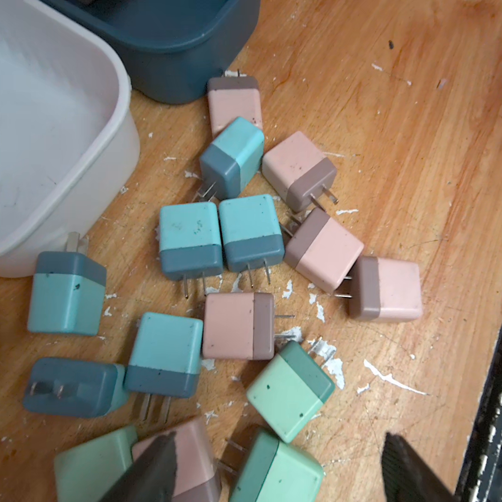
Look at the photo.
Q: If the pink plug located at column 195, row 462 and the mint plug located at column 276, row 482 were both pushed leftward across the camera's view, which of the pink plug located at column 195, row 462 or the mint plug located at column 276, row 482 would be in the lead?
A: The pink plug
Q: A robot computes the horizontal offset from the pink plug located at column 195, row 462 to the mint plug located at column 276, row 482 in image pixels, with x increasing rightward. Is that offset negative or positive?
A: Positive
